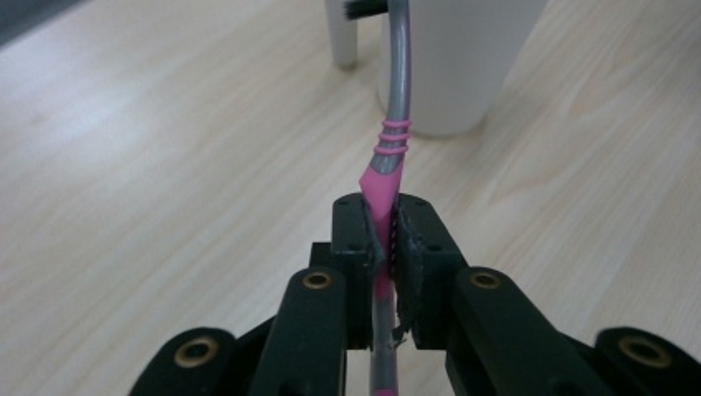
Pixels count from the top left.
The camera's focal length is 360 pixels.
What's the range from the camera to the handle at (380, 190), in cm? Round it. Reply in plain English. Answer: Along the camera's viewing axis, the handle at (380, 190) is 9 centimetres out.
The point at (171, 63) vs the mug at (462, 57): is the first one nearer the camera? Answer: No.
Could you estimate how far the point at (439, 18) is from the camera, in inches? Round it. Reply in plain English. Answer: The range from the camera to the point at (439, 18) is 6 inches.
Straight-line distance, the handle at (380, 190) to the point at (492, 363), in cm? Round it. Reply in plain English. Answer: In the real scene, the handle at (380, 190) and the point at (492, 363) are separated by 5 centimetres, point to point.
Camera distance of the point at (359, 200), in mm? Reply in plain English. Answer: The camera sees the point at (359, 200) at a depth of 92 millimetres.
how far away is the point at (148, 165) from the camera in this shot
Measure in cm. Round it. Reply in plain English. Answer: The point at (148, 165) has a depth from the camera of 22 centimetres.
